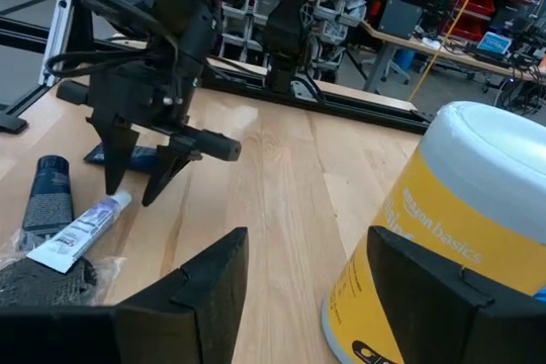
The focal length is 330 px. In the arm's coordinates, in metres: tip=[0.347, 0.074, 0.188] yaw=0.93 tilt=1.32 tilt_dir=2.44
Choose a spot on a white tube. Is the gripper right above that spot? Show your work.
White tube: pixel (59, 252)
Spot straight below the gripper: below the picture
Offset right in the picture ~ -0.162 m
Offset up in the picture ~ 0.112 m
Picture right, in the arm's axes = (cos(yaw), sin(yaw)) = (cos(0.93), sin(0.93)) = (0.598, 0.802)
Picture up, in the arm's axes = (-sin(yaw), cos(yaw)) = (-0.802, 0.598)
Move = offset right * picture right + offset up * picture up = -0.162 * (0.598, 0.802) + 0.112 * (-0.802, 0.598) = (-0.187, -0.063) m
New position = tip + move = (0.347, 0.074) + (-0.187, -0.063) = (0.160, 0.011) m
Distance to move = sqrt((-0.187)**2 + (-0.063)**2) = 0.197 m
Lined up (within 0.02 m)? 0.197 >= 0.02, so no
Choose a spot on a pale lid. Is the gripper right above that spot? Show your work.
Pale lid: pixel (513, 167)
Spot straight below the gripper: below the picture
Offset right in the picture ~ 0.101 m
Offset up in the picture ~ 0.052 m
Picture right, in the arm's axes = (cos(yaw), sin(yaw)) = (cos(0.93), sin(0.93)) = (0.598, 0.802)
Picture up, in the arm's axes = (-sin(yaw), cos(yaw)) = (-0.802, 0.598)
Move = offset right * picture right + offset up * picture up = 0.101 * (0.598, 0.802) + 0.052 * (-0.802, 0.598) = (0.019, 0.112) m
New position = tip + move = (0.347, 0.074) + (0.019, 0.112) = (0.366, 0.186) m
Distance to move = sqrt(0.019**2 + 0.112**2) = 0.114 m
Lined up (within 0.02 m)? 0.114 >= 0.02, so no
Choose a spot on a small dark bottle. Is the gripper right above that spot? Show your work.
Small dark bottle: pixel (50, 208)
Spot straight below the gripper: below the picture
Offset right in the picture ~ -0.191 m
Offset up in the picture ~ 0.156 m
Picture right, in the arm's axes = (cos(yaw), sin(yaw)) = (cos(0.93), sin(0.93)) = (0.598, 0.802)
Picture up, in the arm's axes = (-sin(yaw), cos(yaw)) = (-0.802, 0.598)
Move = offset right * picture right + offset up * picture up = -0.191 * (0.598, 0.802) + 0.156 * (-0.802, 0.598) = (-0.239, -0.060) m
New position = tip + move = (0.347, 0.074) + (-0.239, -0.060) = (0.108, 0.014) m
Distance to move = sqrt((-0.239)**2 + (-0.060)**2) = 0.246 m
Lined up (within 0.02 m)? 0.246 >= 0.02, so no
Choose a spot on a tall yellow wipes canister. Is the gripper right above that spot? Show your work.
Tall yellow wipes canister: pixel (490, 200)
Spot straight below the gripper: below the picture
Offset right in the picture ~ 0.098 m
Offset up in the picture ~ 0.047 m
Picture right, in the arm's axes = (cos(yaw), sin(yaw)) = (cos(0.93), sin(0.93)) = (0.598, 0.802)
Picture up, in the arm's axes = (-sin(yaw), cos(yaw)) = (-0.802, 0.598)
Move = offset right * picture right + offset up * picture up = 0.098 * (0.598, 0.802) + 0.047 * (-0.802, 0.598) = (0.021, 0.107) m
New position = tip + move = (0.347, 0.074) + (0.021, 0.107) = (0.368, 0.181) m
Distance to move = sqrt(0.021**2 + 0.107**2) = 0.109 m
Lined up (within 0.02 m)? 0.109 >= 0.02, so no
